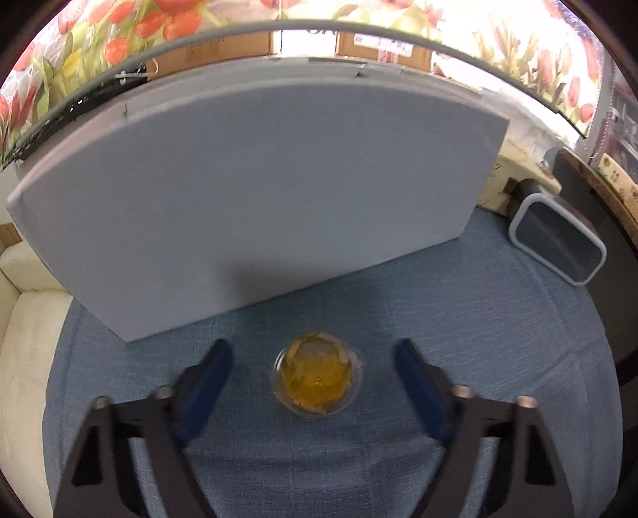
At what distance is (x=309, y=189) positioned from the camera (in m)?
0.101

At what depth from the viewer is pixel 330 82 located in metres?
0.066

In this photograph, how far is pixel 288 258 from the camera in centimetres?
13.0

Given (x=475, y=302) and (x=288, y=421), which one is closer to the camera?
(x=288, y=421)

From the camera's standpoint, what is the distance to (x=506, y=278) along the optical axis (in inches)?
6.65

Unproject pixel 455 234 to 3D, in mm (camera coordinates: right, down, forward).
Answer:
(124, -36, 189)

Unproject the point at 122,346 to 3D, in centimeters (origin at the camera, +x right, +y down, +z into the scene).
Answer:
(-12.9, 4.7, 12.2)

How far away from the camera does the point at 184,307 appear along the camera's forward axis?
12.3cm

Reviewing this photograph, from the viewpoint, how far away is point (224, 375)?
0.315ft

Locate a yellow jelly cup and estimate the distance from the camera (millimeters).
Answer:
(316, 377), 99 millimeters

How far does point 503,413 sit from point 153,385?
0.169m

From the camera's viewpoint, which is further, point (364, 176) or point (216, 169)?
point (364, 176)

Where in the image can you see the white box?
(259,191)

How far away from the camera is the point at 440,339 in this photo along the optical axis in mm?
136

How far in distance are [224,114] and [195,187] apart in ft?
0.094

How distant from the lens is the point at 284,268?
0.135 metres

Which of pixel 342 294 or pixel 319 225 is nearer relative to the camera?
pixel 319 225

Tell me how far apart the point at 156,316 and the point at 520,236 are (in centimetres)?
31.7

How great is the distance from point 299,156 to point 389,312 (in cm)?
10.7
